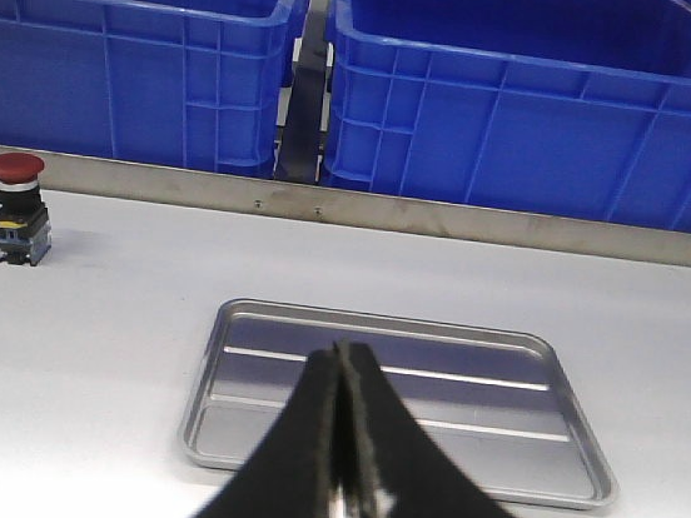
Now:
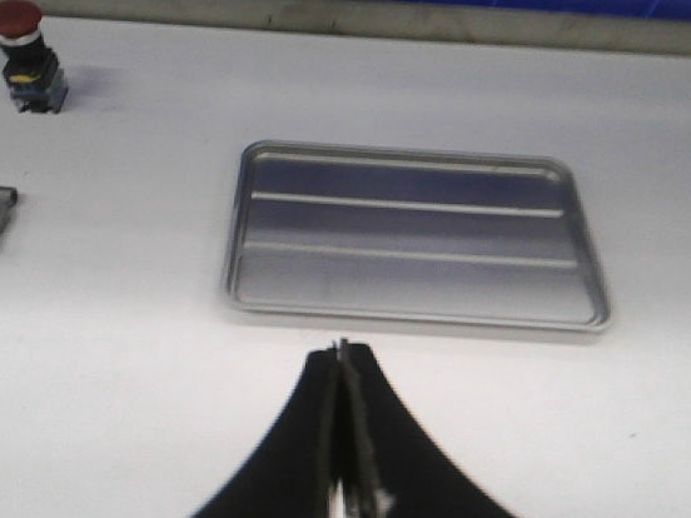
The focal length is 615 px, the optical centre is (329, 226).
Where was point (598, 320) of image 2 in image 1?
[600, 498]
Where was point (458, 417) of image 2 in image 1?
out of view
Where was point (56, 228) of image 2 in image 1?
[7, 369]
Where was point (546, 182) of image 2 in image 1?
[528, 357]
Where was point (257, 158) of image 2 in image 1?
[233, 315]
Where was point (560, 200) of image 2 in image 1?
[544, 376]
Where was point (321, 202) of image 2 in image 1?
[296, 359]
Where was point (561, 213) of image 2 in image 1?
[547, 388]
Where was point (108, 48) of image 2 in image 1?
[98, 216]
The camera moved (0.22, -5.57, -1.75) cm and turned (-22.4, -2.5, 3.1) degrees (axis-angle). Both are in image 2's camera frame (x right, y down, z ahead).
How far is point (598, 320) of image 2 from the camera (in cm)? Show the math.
Match in image 1: (600, 498)
Lens distortion: small
Corrected for the turn = (600, 498) rotated by (22.4, 2.5, -3.1) degrees = (616, 230)
Disparity in y = 230 − 320 = -90 px
Pixels from centre = 230 − 226 = 4 px
Depth = (focal length × move down − pixels from centre × move ahead) / disparity = (615 × (-5.57) − 4 × (-1.75)) / (-90) = (-3425.55 − (-7)) / (-90) = -3418.55 / (-90) = 38.0 cm
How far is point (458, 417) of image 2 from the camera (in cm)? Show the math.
Match in image 1: out of view, so can't triangulate
Depth by eye ≈ 33.2 cm
